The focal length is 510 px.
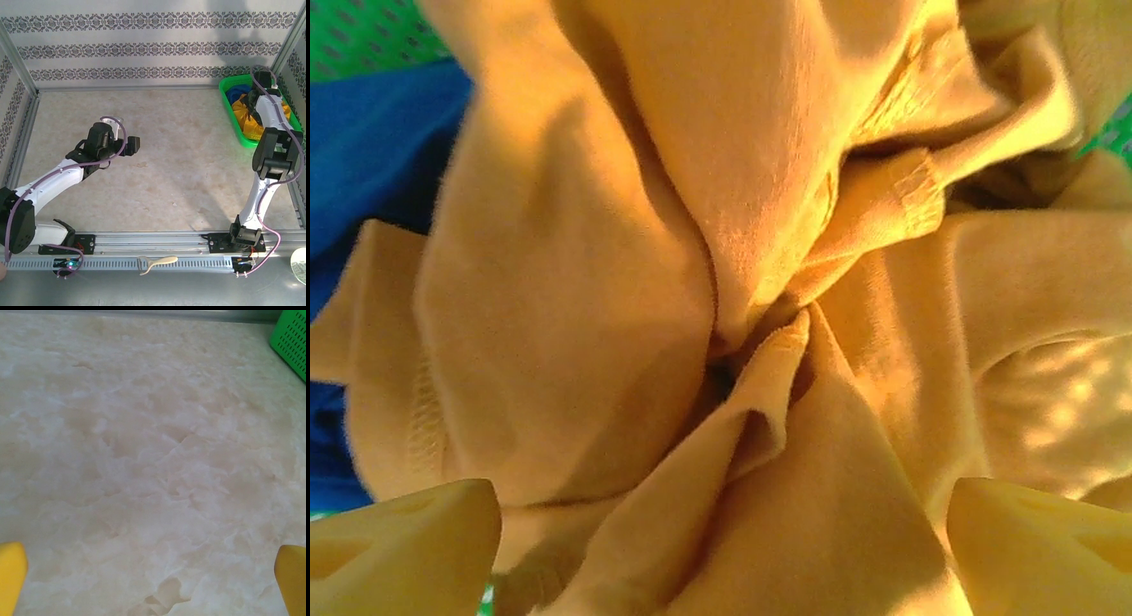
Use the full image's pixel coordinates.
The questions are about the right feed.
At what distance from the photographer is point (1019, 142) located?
0.102 m

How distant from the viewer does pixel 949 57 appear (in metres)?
0.095

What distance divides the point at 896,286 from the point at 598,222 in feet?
0.223

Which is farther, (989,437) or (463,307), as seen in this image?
(989,437)

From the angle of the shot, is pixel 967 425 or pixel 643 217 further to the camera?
pixel 967 425

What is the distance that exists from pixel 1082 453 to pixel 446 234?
5.67 inches

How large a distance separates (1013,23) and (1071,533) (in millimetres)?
115

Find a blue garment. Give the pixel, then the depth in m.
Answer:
(374, 141), 0.136 m

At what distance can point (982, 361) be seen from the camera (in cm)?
11.5

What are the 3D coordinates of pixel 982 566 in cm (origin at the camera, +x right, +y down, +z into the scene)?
(4.3, 4.2, 8.3)

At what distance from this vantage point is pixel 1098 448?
0.120m

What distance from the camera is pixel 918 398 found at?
11.1cm

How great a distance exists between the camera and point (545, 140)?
7.5cm

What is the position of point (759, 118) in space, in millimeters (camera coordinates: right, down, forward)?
(6, -30, 77)

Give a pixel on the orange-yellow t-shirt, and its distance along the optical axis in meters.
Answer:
(632,258), 0.083 meters

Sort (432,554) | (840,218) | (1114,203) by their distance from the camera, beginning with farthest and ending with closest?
(1114,203) > (840,218) > (432,554)

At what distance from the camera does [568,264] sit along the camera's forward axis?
0.083 m

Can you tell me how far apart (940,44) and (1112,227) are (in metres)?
0.063

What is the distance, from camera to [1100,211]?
11.8cm
